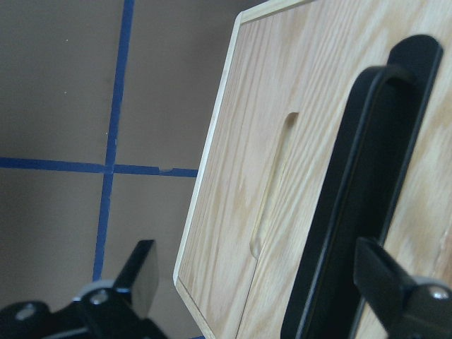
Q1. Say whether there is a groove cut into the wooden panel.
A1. Yes, there is a narrow groove in the wood.

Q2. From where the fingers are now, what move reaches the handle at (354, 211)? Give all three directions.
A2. right by 2.0 inches, up by 0.6 inches, forward by 0.5 inches

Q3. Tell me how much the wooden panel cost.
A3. Can't tell from the photo.

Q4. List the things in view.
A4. A light wooden panel with a black handle, a grey tiled surface with blue lines, and two black gripper fingers.

